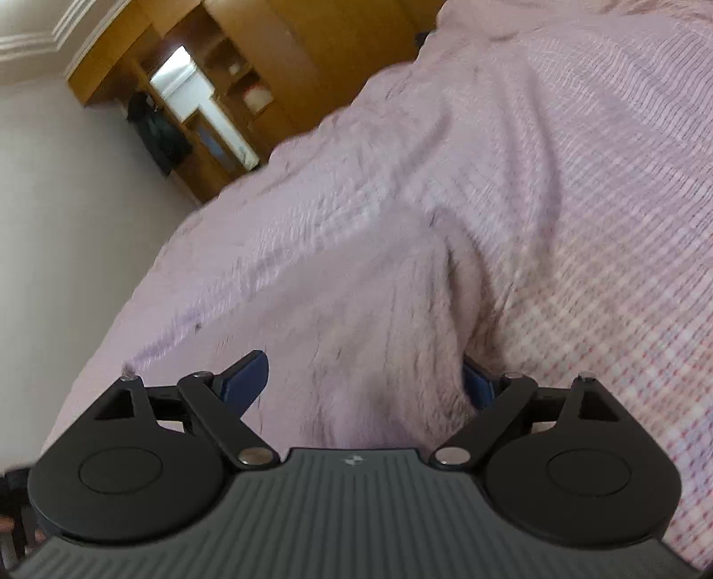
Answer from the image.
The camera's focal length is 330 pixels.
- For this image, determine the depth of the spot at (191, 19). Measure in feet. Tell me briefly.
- Its depth is about 6.3 ft.
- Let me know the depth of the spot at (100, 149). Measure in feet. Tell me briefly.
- The camera is 7.0 ft from the spot at (100, 149).
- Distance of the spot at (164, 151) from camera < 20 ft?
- yes
